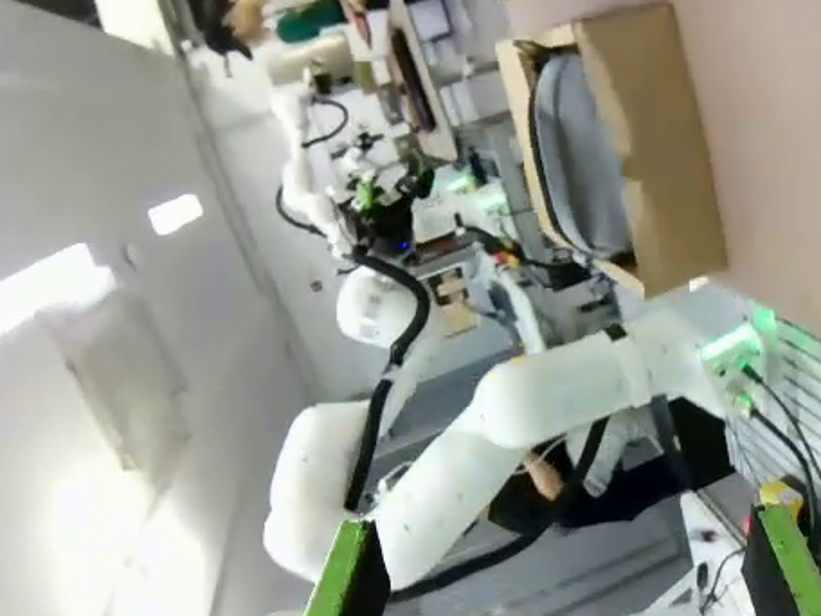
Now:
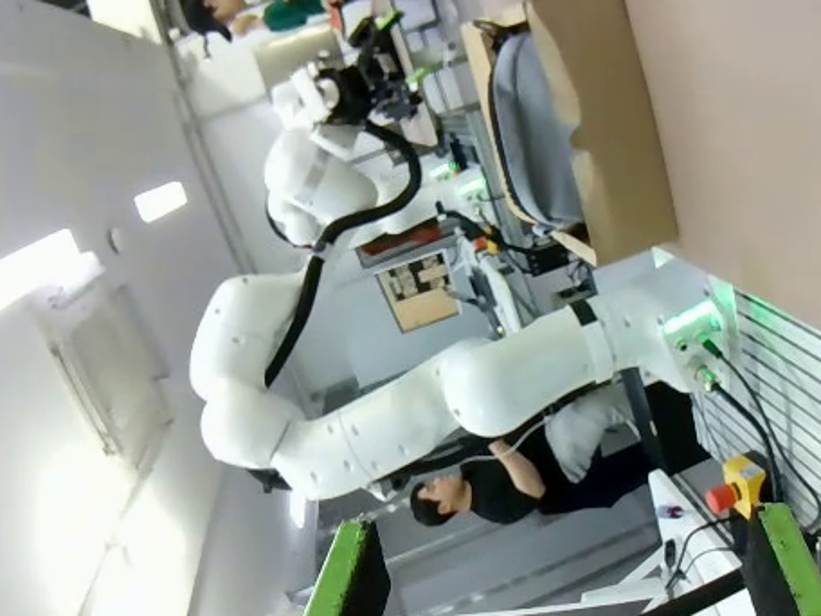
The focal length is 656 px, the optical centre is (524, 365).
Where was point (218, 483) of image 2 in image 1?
[236, 498]
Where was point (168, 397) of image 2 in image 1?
[186, 412]
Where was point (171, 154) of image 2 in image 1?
[185, 167]
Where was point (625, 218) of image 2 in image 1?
[675, 249]
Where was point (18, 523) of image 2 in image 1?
[35, 541]
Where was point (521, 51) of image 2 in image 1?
[563, 73]
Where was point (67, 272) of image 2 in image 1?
[82, 288]
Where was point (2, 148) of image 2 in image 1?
[15, 162]
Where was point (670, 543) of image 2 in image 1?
[703, 566]
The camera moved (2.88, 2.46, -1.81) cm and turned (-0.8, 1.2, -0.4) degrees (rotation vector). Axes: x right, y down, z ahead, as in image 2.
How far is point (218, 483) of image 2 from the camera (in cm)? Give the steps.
Same point in image 1: (236, 498)
Lens distortion: too large to triangulate
Depth by eye ≈ 347.2 cm
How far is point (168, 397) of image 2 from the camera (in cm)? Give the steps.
Same point in image 1: (186, 412)
Lens distortion: too large to triangulate
Depth by eye ≈ 331.6 cm
